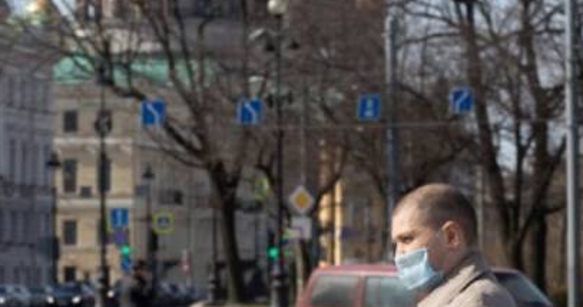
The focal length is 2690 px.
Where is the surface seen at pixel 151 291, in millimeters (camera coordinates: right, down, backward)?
(-1765, 1738, -33835)

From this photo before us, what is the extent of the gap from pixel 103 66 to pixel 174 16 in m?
4.71

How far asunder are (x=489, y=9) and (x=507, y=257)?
306 inches

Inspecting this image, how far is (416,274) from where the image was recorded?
21.9 feet

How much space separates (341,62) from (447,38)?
4239 mm

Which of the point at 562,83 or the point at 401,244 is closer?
the point at 401,244

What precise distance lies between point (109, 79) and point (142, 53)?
3.72 metres

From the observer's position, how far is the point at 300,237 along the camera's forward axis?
65525 mm

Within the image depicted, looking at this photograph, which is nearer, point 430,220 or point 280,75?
point 430,220

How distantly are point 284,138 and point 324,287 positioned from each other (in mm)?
44472

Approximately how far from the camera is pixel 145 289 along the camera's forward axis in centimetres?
3358

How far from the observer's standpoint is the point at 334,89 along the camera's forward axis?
7430 cm

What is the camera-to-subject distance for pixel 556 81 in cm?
7072

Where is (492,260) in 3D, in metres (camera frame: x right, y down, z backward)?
(5.38, 2.86, -72.15)

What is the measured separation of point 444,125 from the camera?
233 ft

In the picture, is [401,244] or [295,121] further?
[295,121]

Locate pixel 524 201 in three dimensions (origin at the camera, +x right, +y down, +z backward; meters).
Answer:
(6.88, 1.41, -79.20)

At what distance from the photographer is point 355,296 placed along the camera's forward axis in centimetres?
3236

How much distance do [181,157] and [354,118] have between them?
599 cm

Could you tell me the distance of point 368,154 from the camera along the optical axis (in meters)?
75.9

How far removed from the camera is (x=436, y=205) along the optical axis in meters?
6.72
